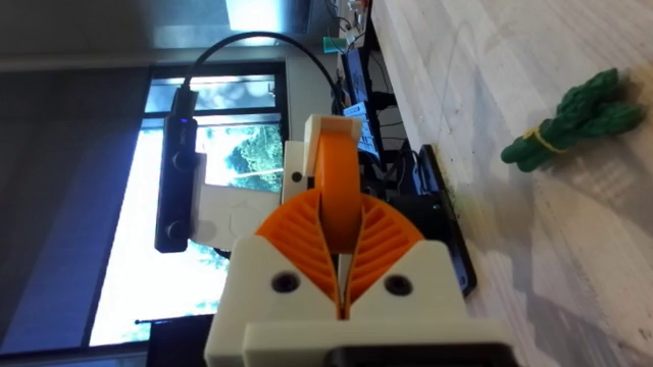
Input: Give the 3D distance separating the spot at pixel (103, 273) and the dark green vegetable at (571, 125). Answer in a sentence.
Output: I'd say 2.39 m.
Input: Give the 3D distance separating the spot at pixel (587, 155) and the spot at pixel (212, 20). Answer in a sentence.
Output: I'd say 2.66 m.
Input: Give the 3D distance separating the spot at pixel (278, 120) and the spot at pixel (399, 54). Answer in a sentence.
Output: I'd say 2.42 m.
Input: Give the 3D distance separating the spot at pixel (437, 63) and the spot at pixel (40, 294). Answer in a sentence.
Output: I'd say 2.37 m.
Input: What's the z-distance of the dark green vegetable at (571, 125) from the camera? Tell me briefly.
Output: Roughly 0.21 m.
